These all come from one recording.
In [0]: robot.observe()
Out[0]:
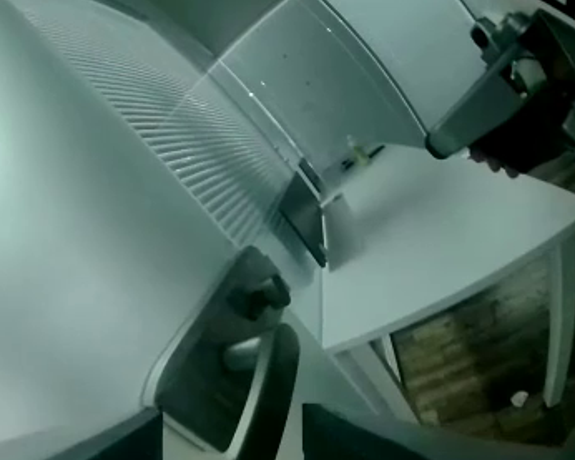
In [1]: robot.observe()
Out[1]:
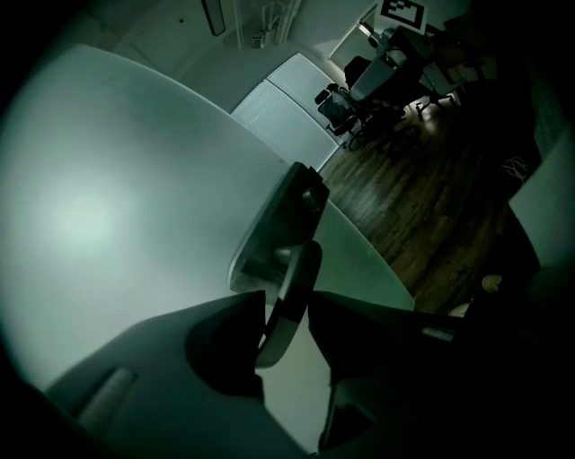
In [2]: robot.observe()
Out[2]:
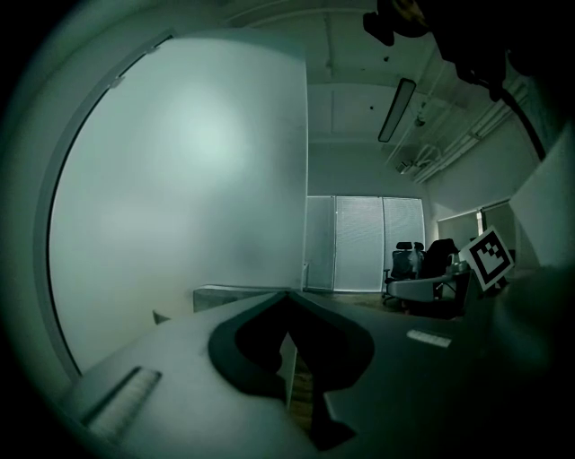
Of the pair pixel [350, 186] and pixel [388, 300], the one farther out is pixel [350, 186].
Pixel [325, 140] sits 302 centimetres from the camera.
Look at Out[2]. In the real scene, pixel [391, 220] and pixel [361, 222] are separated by 77 centimetres, point to point.
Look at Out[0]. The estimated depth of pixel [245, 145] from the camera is 102 centimetres.
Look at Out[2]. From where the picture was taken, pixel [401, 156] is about 275 centimetres away.
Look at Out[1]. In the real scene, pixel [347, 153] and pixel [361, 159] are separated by 56 centimetres, point to point.
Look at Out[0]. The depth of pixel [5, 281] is 11 centimetres.
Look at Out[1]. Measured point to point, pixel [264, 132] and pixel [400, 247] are 289 centimetres apart.
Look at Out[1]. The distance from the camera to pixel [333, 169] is 242 centimetres.
